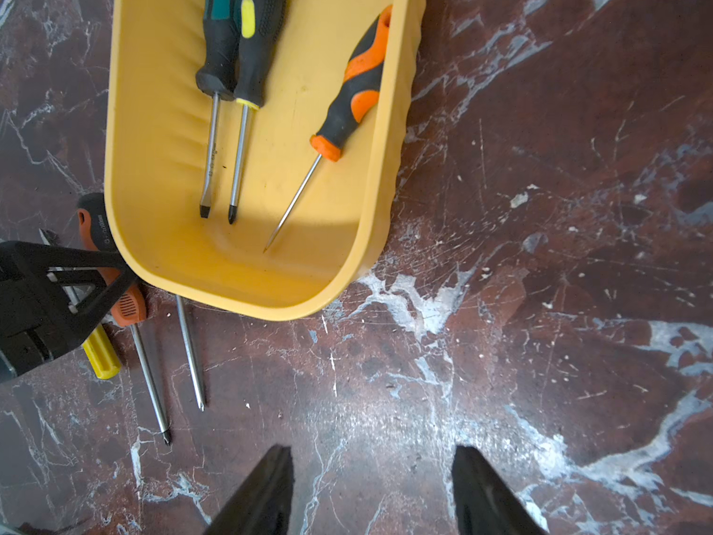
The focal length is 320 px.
Q: Should a centred tool travel away from or towards the left side of the frame to grab the storage box at (158, 138)?
A: towards
Q: For 'the gripper does not have the yellow-handled screwdriver at (99, 356) on its ___ side' to be accurate in the camera view, which word goes in the blank, right or left?
A: right
Q: Gust hitting the yellow-handled screwdriver at (99, 356) on its outward-facing side: would it move left or right in the photo?
A: right
